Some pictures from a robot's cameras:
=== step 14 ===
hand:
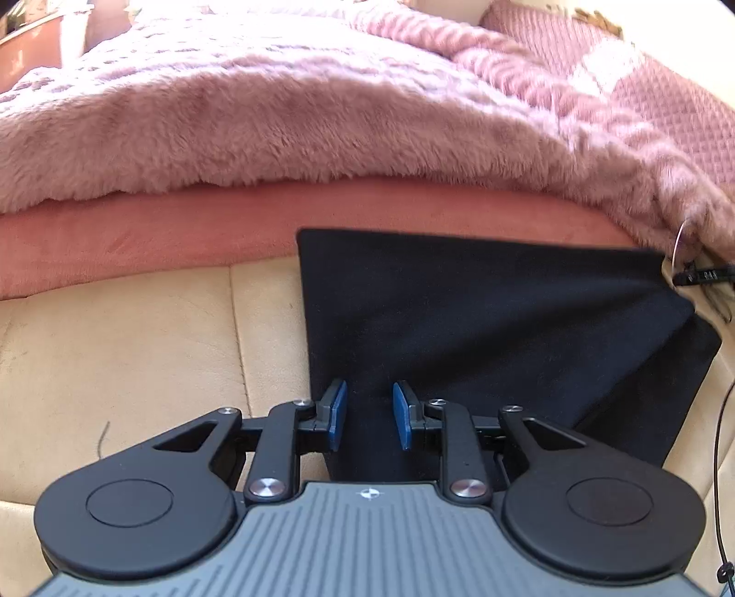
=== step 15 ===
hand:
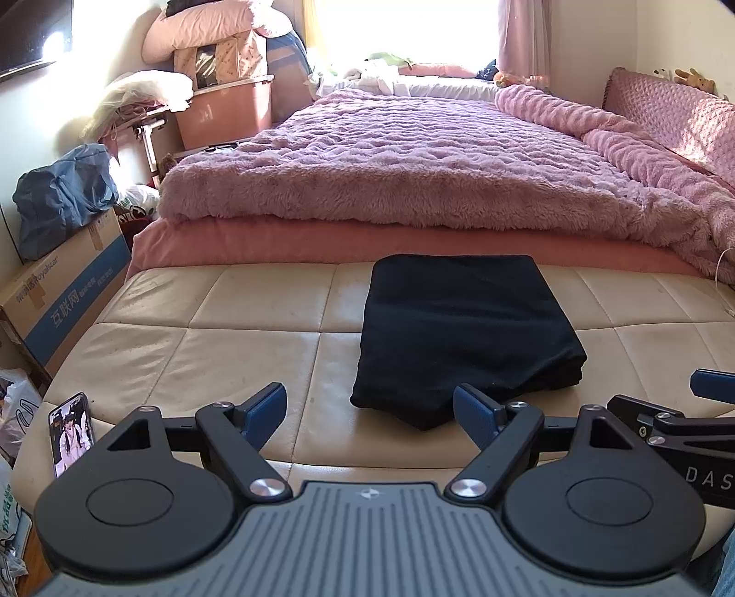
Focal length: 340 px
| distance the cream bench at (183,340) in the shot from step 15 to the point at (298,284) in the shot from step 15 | 7.2 inches. |
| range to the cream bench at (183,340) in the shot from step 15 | 16.0 inches. |
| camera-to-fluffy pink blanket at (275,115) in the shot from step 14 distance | 9.3 inches. |
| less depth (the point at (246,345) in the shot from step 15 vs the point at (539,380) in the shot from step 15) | The point at (539,380) in the shot from step 15. |
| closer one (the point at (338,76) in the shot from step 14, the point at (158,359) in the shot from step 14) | The point at (158,359) in the shot from step 14. |
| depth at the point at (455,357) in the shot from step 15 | 12.9 inches. |
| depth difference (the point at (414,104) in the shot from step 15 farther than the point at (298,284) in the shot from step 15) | 43.5 inches. |
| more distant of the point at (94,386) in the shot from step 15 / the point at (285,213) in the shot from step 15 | The point at (285,213) in the shot from step 15. |
